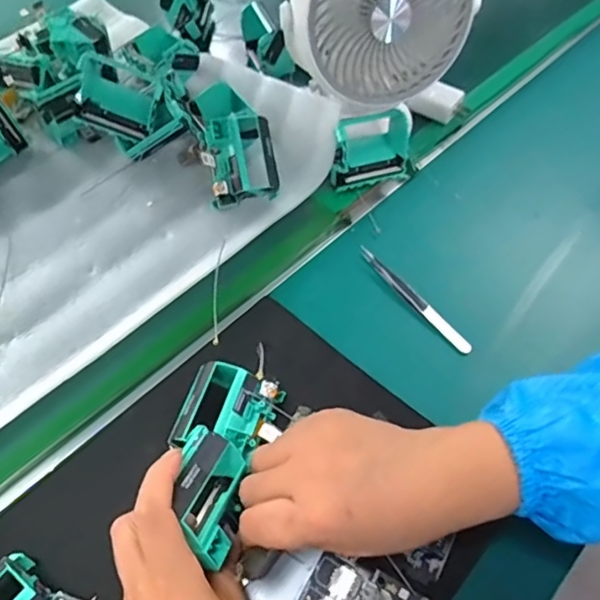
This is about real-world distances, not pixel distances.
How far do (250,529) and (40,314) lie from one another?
0.837ft

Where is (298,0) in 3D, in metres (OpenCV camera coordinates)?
(-0.002, -0.231, 0.443)

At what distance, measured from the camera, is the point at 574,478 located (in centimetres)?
27.9

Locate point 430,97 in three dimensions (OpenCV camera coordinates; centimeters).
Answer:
(13.2, -20.4, 57.7)

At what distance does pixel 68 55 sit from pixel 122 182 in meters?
0.148

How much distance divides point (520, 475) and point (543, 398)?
5.2 centimetres

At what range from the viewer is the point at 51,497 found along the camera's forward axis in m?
0.355

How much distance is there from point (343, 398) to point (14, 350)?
0.823ft

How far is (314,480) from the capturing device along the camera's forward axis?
10.95 inches

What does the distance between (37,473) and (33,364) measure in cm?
8.0

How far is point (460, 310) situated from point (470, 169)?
1.201ft

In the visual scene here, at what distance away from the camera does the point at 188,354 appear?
42.2 centimetres

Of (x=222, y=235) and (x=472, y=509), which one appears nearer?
(x=472, y=509)

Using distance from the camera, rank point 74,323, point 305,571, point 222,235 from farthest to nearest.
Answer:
point 222,235 > point 74,323 > point 305,571

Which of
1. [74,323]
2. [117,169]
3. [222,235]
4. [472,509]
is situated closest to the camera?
[472,509]

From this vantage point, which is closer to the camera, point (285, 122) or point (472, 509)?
point (472, 509)

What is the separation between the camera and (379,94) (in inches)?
18.96

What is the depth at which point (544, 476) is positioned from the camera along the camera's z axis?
0.285 metres

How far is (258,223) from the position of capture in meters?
0.474

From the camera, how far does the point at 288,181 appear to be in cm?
51.8

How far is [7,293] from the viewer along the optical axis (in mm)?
431

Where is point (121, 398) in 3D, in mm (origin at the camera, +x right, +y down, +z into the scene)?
(-139, 77, 412)

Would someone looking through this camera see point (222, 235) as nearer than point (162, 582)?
No
